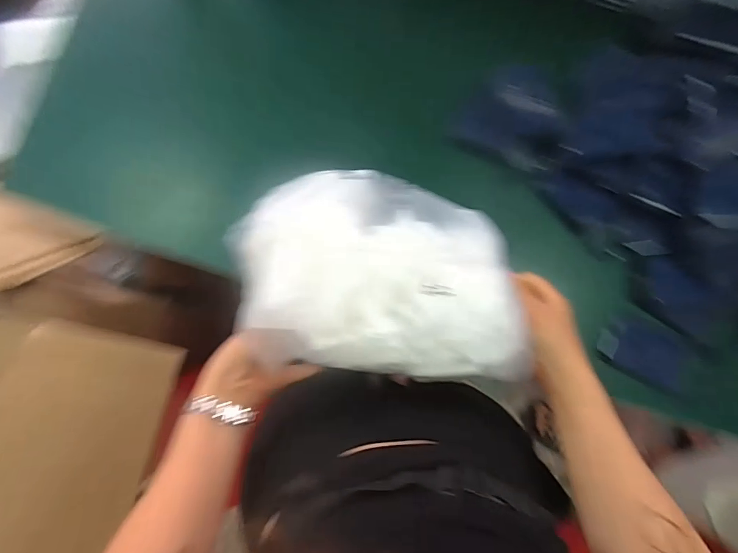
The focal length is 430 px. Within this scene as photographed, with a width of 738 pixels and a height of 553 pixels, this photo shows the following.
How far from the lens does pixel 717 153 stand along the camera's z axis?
0.579 m

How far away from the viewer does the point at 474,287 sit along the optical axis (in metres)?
0.408

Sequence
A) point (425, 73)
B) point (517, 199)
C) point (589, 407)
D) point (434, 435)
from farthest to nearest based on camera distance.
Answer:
1. point (425, 73)
2. point (517, 199)
3. point (434, 435)
4. point (589, 407)

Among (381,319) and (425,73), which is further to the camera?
(425,73)

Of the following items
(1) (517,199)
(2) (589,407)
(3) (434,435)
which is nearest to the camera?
(2) (589,407)

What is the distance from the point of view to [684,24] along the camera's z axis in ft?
1.749

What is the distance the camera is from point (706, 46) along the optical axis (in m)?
0.545

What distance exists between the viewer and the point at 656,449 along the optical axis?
4.097 ft

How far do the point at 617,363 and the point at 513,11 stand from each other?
554 mm

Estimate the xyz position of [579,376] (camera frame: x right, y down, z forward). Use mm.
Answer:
(202, 95, 403)

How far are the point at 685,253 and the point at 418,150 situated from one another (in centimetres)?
45.6

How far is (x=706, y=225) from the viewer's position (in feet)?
1.762

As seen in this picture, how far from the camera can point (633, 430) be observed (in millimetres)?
1258

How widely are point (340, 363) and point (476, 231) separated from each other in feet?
0.636

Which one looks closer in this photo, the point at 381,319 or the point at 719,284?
the point at 381,319

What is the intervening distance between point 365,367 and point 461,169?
0.475m

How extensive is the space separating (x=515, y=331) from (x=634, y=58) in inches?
16.97

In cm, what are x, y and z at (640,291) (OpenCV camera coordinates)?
(39.1, 2.2, 60.7)

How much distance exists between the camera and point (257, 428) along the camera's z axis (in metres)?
0.541

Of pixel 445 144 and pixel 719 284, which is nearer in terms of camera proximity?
pixel 719 284

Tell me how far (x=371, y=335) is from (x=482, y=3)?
0.596 m

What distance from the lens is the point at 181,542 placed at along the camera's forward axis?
0.351 metres

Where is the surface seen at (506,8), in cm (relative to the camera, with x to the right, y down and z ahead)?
(21.6, -42.0, 67.0)
